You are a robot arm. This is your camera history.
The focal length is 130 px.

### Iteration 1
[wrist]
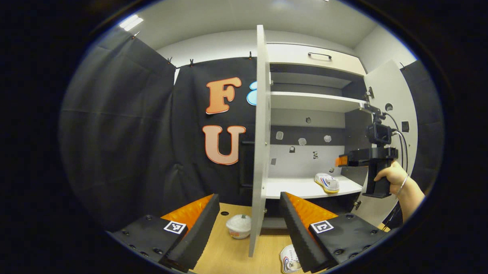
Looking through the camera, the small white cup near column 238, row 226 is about 45.7 cm away.
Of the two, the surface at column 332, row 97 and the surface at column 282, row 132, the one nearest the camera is the surface at column 332, row 97.
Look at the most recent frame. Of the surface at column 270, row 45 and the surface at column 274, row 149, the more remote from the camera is the surface at column 274, row 149.

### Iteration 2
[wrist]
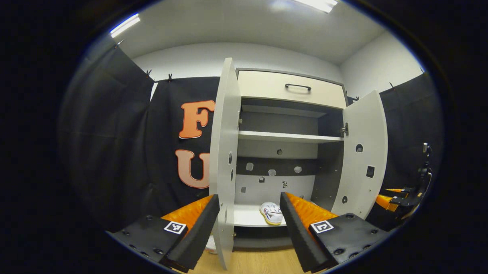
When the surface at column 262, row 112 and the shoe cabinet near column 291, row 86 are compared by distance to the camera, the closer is the shoe cabinet near column 291, row 86.
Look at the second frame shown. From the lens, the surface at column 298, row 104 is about 49.7 cm away.

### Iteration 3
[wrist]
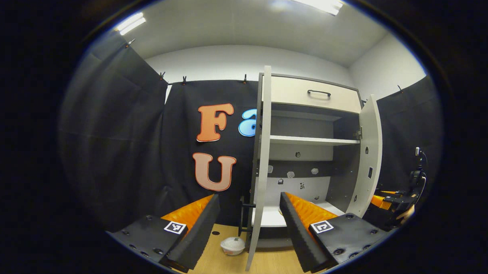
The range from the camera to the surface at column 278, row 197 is 70.1 cm.

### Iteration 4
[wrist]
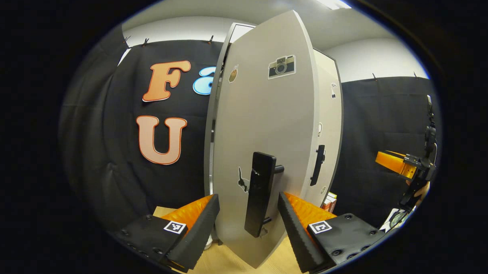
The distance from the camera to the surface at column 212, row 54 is 64.7 cm.
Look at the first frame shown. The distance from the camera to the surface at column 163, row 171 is 76.3 cm.
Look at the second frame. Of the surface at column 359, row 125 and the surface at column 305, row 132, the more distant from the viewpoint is the surface at column 305, row 132.
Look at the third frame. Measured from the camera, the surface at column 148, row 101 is 69.7 cm away.
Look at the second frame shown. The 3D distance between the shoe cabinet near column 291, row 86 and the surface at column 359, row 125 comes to 34.3 cm.
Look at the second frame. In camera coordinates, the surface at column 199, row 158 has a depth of 81.8 cm.
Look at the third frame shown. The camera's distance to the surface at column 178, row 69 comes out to 167.7 cm.
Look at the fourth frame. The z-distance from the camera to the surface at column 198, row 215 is 9.3 cm.
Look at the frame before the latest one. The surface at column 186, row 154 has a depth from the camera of 86.6 cm.
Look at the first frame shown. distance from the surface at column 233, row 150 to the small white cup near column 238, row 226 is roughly 58.5 cm
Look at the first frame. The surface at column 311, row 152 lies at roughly 64.1 cm from the camera.
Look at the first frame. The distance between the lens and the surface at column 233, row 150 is 91.8 cm.
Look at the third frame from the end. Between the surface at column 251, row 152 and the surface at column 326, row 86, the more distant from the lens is the surface at column 251, row 152.
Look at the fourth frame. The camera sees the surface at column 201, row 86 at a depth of 63.9 cm.
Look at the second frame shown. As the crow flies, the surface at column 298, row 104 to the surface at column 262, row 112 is 27.0 cm.
